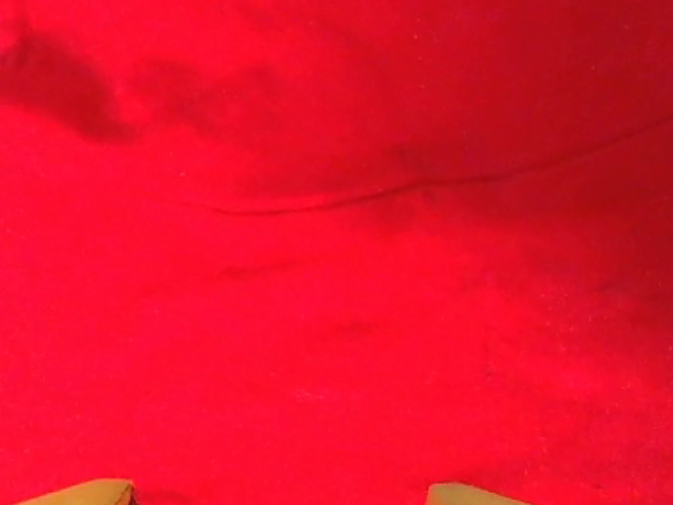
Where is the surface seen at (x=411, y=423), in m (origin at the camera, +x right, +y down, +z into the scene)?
(0.015, 0.035, 0.144)

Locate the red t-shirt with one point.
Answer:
(329, 193)

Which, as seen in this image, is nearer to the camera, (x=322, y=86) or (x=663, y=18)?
(x=663, y=18)

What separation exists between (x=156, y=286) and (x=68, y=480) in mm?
65

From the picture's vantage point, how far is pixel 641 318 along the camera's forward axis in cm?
12.5

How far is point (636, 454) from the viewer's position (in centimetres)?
12.6

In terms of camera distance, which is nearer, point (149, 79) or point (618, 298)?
point (618, 298)

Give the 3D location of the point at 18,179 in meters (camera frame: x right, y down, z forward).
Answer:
(-0.088, -0.020, 0.187)

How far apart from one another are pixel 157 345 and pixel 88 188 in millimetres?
45

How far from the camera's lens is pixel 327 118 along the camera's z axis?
14.8 cm

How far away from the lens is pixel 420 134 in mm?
140

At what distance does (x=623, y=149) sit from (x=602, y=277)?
0.073ft

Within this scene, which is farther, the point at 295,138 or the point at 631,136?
the point at 295,138

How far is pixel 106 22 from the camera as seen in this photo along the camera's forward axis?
6.80 inches

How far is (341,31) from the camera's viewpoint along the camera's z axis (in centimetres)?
14.6

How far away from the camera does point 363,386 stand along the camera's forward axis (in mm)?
149

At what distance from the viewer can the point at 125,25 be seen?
0.558ft

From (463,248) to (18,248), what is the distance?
0.414 feet
